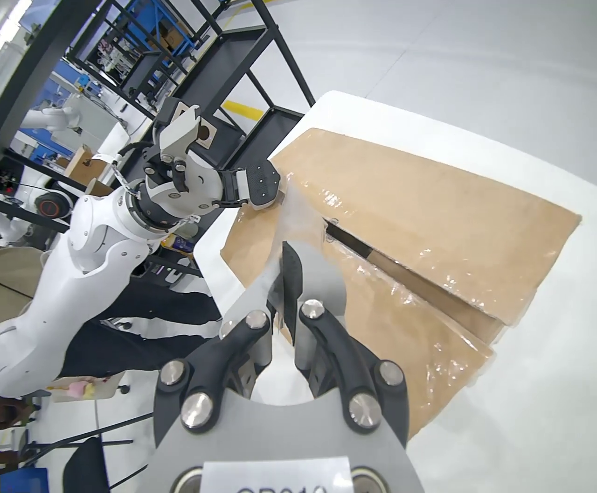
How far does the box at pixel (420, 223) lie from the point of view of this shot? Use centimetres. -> It's roughly 19.5 cm from the lens.
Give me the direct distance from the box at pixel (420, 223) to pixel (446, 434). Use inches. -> Just about 11.0 in.
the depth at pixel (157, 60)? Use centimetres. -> 109.2 cm.
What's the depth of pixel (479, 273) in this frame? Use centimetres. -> It's roughly 15.9 cm from the lens.
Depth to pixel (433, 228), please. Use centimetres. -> That's 18.9 cm.
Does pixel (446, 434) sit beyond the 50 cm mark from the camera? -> no
